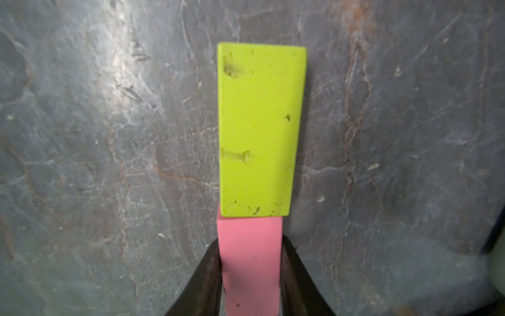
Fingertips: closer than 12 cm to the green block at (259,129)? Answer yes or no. Yes
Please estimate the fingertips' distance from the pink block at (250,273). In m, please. About 0.011 m
